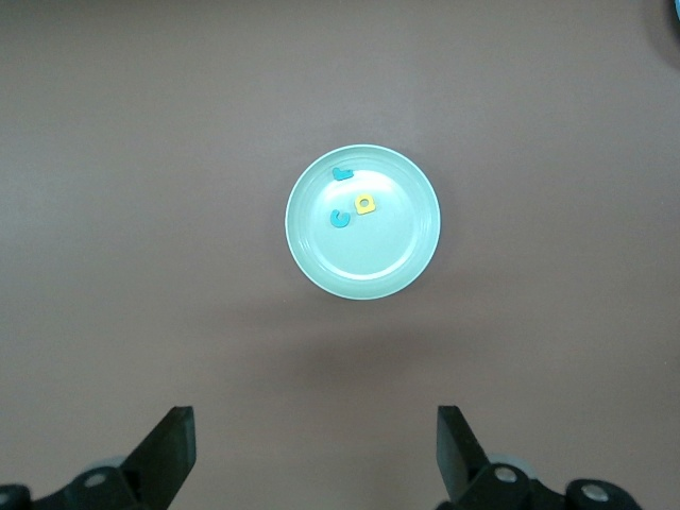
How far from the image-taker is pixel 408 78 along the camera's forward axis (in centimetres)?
52.5

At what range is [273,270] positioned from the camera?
1.849 feet

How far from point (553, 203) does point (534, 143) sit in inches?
3.21

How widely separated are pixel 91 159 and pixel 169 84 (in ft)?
0.48

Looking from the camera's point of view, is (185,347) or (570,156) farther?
(185,347)

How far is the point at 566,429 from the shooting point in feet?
1.90

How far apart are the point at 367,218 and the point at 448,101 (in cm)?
18.3

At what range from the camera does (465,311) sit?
563 millimetres

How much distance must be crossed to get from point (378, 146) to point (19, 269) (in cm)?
52.7

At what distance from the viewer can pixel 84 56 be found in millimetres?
534

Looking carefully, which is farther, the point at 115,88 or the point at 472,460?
the point at 115,88

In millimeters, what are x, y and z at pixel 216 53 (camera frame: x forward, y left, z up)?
(528, 164, 266)

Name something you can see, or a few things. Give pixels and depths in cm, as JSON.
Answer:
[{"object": "green plate", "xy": [372, 260], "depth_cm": 55.2}]

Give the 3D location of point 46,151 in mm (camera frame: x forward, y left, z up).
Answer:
(552, 402, 146)

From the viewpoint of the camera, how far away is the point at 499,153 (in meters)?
0.53

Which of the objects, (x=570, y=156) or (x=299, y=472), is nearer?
(x=570, y=156)

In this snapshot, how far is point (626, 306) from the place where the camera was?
1.821ft

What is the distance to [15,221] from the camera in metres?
0.57
